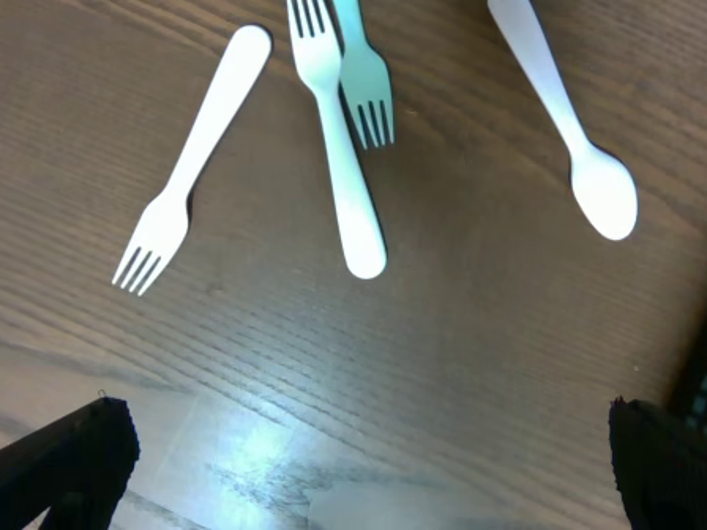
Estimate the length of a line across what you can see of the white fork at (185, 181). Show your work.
Physical size ≈ 16.3 cm
Edge pixels: (131, 290), (261, 29)
Size in pixels = √((261 - 131)² + (290 - 29)²) = 292 px
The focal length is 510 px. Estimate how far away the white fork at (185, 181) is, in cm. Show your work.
Distance from the camera = focal length · physical size / size in pixels = 510 · 16.3 / 292 = 28.5 cm
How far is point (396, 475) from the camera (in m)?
0.287
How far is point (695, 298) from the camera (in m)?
0.291
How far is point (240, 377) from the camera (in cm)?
28.6
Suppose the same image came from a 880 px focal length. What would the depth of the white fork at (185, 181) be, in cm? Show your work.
Distance from the camera = focal length · physical size / size in pixels = 880 · 16.3 / 292 = 49.1 cm
